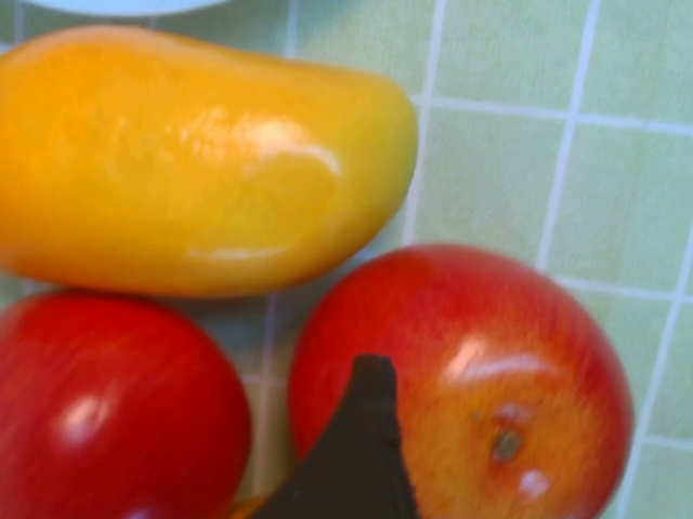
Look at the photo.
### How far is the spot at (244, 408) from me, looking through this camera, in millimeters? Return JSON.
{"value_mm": 177}

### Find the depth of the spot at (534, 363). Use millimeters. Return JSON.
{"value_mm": 134}

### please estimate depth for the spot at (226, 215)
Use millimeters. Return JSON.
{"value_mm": 143}

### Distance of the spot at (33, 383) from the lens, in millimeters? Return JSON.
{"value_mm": 147}

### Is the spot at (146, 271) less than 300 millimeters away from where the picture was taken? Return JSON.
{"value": true}

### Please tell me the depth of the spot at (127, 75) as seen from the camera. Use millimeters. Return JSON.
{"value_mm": 144}

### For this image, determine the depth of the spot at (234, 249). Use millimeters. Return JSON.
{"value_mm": 147}

